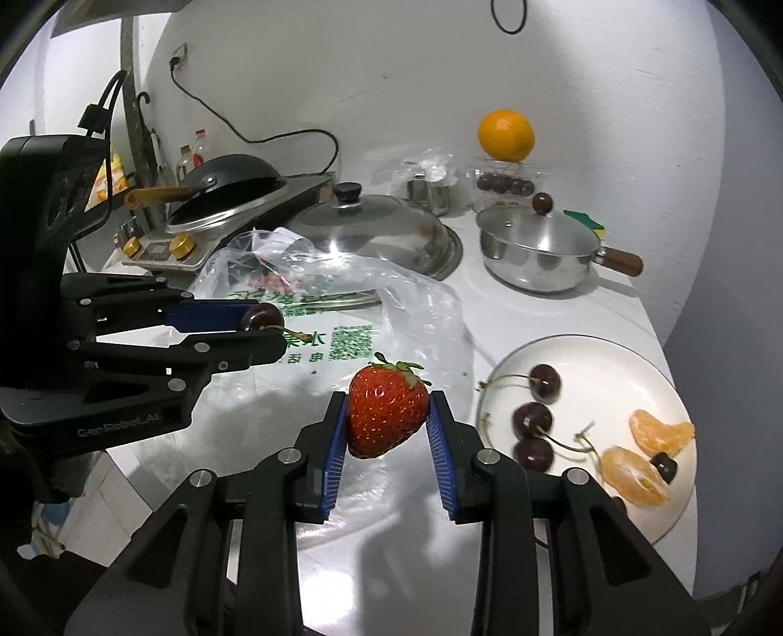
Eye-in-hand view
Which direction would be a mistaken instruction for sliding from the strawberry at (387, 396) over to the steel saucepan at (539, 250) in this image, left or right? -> left
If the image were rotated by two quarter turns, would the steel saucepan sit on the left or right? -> left
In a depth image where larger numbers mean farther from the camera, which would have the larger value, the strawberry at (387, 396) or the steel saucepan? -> the steel saucepan
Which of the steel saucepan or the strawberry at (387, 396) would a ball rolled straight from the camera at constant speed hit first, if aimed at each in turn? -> the strawberry
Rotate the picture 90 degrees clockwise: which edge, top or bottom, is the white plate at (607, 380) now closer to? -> bottom
